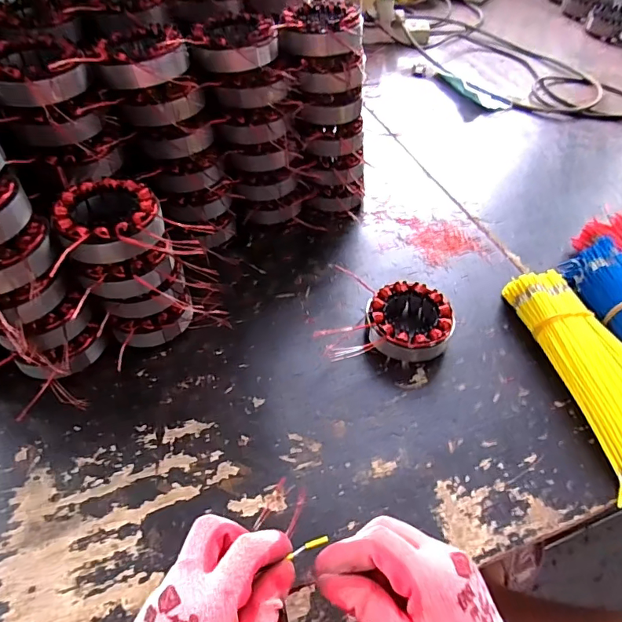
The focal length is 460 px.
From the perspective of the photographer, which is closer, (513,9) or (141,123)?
(141,123)

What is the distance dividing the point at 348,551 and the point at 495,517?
163 millimetres

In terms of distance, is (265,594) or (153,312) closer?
(265,594)

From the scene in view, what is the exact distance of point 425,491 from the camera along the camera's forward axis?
0.38m

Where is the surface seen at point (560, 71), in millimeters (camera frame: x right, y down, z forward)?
(496, -477, 928)

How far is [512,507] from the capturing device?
377 mm

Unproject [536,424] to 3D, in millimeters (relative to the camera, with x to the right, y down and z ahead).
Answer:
(209, 105, 427)

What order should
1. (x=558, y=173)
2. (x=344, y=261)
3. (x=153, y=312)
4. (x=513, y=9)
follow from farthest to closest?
(x=513, y=9) → (x=558, y=173) → (x=344, y=261) → (x=153, y=312)

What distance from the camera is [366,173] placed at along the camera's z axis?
68.5 cm

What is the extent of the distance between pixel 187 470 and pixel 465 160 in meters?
0.64

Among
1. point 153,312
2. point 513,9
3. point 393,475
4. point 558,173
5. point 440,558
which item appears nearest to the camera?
point 440,558

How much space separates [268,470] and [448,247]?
35.7 centimetres

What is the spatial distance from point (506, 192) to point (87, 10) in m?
0.56

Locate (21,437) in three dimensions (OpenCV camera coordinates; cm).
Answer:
(-25.7, 11.3, 40.4)

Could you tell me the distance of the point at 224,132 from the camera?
52.0cm

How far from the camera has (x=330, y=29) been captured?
18.27 inches

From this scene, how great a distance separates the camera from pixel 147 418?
16.64 inches

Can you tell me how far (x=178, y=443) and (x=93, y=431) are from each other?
79 millimetres

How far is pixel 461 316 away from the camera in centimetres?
51.0

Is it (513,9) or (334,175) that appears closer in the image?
(334,175)

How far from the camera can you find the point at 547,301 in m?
0.47

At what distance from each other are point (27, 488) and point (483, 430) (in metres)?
0.40

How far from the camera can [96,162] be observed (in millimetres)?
442
